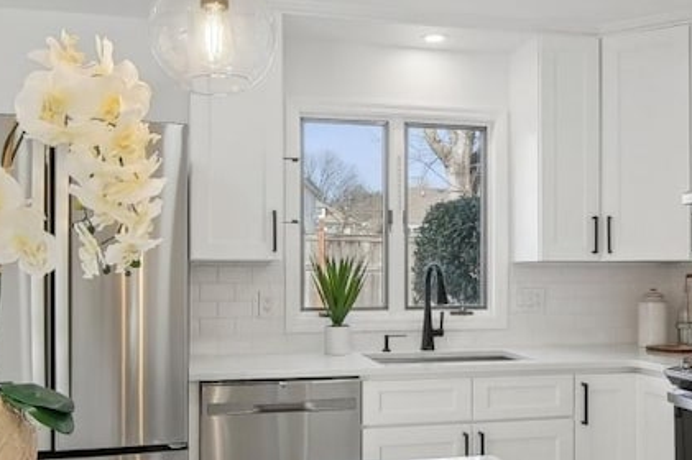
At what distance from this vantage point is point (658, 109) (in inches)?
134

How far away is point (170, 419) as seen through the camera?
2.74 meters

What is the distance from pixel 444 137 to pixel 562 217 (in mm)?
773

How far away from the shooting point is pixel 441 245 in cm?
389

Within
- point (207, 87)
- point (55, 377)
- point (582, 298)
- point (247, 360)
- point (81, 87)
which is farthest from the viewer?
point (582, 298)

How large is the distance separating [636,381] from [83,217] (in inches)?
91.0

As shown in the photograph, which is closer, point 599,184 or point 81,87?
point 81,87

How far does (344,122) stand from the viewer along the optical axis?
12.5 feet

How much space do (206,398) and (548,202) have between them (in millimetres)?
1766

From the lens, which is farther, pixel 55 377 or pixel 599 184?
pixel 599 184

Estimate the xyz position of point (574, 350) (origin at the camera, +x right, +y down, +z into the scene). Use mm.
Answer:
(1094, 578, 3607)

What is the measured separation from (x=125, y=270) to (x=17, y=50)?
109 inches

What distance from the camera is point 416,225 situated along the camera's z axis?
3.87 m

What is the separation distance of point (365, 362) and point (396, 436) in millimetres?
335

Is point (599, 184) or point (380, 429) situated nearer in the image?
point (380, 429)

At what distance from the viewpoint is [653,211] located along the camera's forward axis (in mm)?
3378

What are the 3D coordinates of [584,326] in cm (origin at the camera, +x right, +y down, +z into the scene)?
(123, 50, 389)

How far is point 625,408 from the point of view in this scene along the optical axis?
3.19m

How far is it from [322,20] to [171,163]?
3.43 feet

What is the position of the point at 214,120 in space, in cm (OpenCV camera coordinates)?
(-55, -46, 326)

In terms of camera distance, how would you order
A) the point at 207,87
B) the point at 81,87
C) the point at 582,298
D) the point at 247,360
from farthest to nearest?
the point at 582,298 > the point at 247,360 > the point at 207,87 > the point at 81,87

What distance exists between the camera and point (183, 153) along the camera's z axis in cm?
282

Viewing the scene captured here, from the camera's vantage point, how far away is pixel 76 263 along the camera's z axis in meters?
2.70
